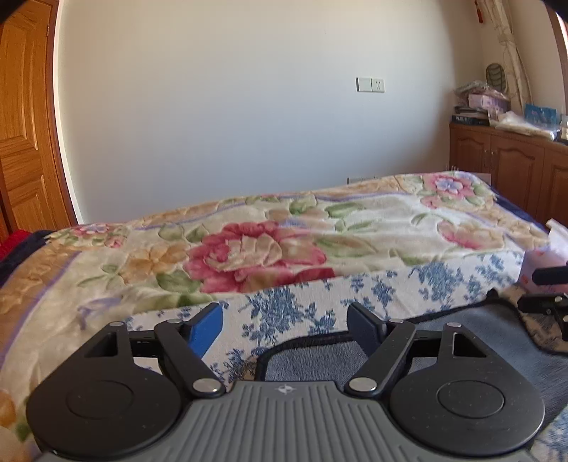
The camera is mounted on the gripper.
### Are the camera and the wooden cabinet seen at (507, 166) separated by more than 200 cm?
no

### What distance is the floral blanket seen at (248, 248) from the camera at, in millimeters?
515 mm

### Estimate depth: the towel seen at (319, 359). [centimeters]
23.2 cm

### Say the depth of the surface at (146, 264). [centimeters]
48.8 cm

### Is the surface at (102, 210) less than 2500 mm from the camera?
yes

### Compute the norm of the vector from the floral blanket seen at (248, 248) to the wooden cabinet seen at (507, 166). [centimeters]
138.8 cm

